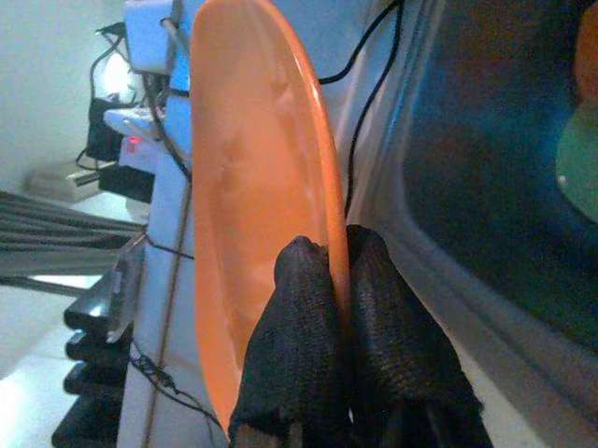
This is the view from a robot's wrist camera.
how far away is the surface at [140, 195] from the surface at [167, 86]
16 cm
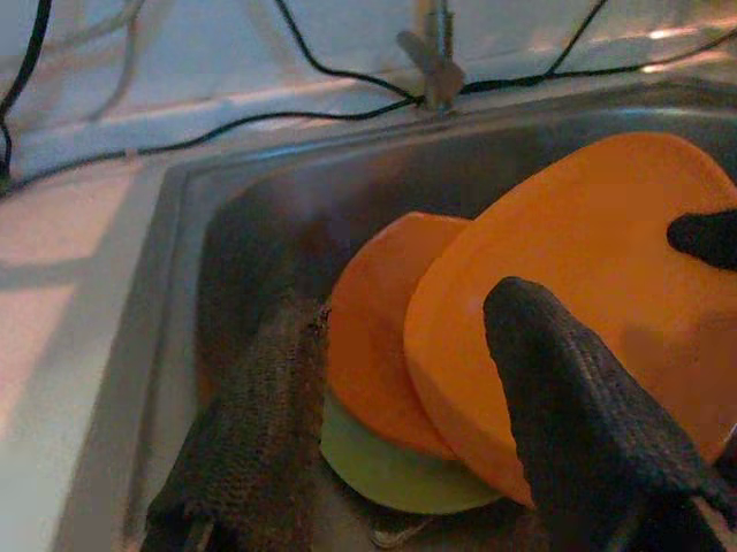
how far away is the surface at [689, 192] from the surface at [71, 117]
46 cm
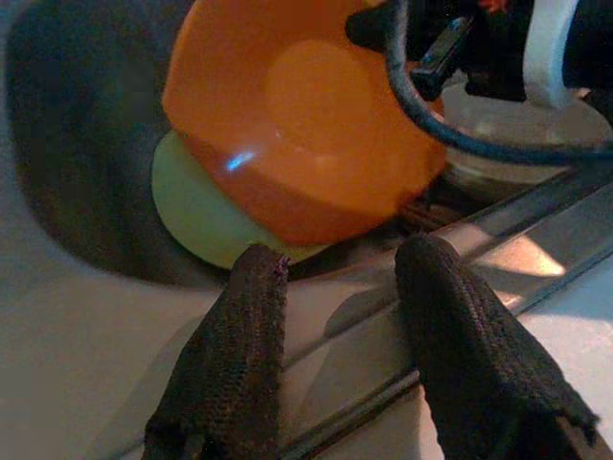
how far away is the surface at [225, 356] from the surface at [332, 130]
25 cm
